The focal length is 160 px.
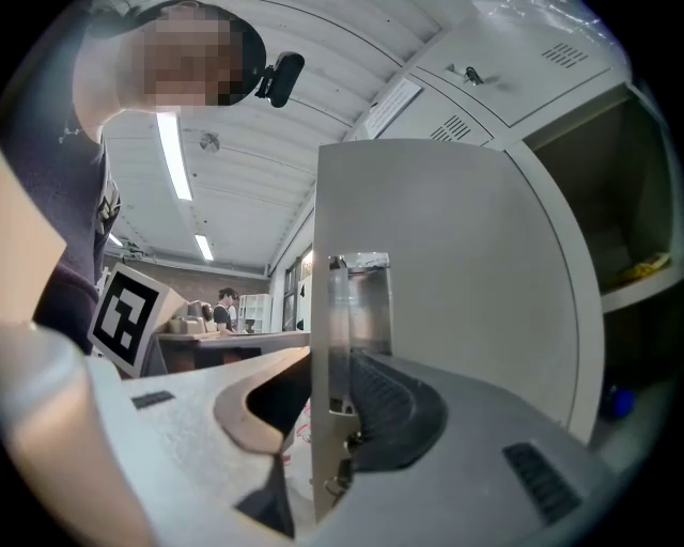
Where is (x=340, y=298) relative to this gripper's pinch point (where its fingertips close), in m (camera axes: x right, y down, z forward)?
(0.011, -0.035, 0.005)

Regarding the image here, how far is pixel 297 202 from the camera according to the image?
7.406ft

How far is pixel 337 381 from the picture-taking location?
101mm

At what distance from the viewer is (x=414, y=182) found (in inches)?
4.67

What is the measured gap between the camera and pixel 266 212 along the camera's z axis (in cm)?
239.7

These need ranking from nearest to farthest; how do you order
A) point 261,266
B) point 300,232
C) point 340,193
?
1. point 340,193
2. point 300,232
3. point 261,266

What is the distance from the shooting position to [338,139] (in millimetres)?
1369

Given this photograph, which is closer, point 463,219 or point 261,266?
point 463,219

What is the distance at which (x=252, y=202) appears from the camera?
2155 millimetres

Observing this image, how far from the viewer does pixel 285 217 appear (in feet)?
8.406

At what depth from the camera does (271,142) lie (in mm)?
1343

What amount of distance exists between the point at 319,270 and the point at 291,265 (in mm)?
3975

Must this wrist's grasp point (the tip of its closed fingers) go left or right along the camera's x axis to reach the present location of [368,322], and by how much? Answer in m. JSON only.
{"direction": "right", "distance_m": 0.030}

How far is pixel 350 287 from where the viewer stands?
112mm

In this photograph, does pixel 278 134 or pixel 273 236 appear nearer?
pixel 278 134

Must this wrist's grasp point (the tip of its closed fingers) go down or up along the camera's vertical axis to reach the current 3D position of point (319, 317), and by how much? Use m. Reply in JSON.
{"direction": "up", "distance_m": 0.022}

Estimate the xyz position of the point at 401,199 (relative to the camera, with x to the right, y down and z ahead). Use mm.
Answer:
(54, -59, 118)

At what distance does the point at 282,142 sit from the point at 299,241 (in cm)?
168.1

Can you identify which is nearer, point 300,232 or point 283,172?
point 283,172

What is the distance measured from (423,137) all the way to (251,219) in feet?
9.363

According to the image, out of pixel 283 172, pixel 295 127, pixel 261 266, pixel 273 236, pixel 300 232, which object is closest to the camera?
pixel 295 127

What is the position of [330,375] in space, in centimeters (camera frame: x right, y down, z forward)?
(-0.3, 7.2, 10.2)

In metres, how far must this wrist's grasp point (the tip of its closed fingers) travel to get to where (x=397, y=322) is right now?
0.053

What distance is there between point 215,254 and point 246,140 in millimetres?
3368

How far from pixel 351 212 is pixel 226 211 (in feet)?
9.550

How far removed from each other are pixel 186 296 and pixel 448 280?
5336 millimetres

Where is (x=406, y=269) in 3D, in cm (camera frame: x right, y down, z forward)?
(5.1, -0.2, 10.8)
